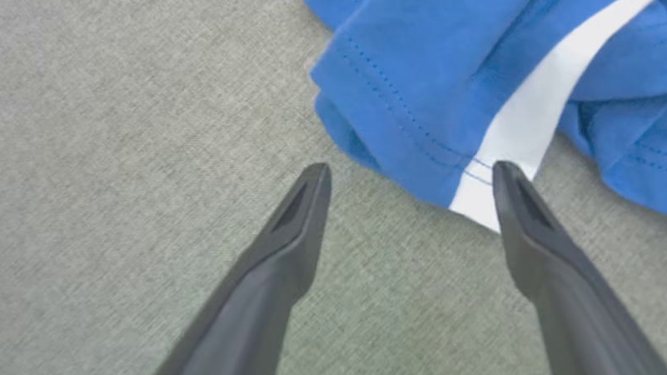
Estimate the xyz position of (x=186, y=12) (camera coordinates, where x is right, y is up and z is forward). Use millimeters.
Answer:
(-59, 70, 166)

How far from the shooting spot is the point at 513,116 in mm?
118

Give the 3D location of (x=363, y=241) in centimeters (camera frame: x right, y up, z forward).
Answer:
(1.0, -1.8, 14.1)

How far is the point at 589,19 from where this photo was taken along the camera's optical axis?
4.00 inches

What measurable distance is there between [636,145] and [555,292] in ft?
0.26

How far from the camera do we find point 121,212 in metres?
0.16

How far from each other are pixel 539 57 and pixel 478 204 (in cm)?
4.9

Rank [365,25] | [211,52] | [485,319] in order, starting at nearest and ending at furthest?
[365,25] → [485,319] → [211,52]

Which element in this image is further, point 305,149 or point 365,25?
point 305,149

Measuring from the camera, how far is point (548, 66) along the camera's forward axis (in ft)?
0.35

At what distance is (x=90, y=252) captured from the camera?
160 mm

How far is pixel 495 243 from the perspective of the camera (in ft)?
0.44

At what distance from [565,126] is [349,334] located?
9.9 cm

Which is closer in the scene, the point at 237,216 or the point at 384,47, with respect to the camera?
the point at 384,47

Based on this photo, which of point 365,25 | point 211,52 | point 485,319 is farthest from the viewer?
point 211,52

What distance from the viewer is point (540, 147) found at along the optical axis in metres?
0.12

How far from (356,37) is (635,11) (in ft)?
0.26

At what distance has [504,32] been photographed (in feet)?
0.36

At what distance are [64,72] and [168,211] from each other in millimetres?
77

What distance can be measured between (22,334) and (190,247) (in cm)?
7.0

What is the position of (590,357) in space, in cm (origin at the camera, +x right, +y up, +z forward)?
(3.9, -2.6, 5.9)

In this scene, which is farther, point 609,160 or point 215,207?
point 215,207

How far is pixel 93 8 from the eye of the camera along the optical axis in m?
0.18
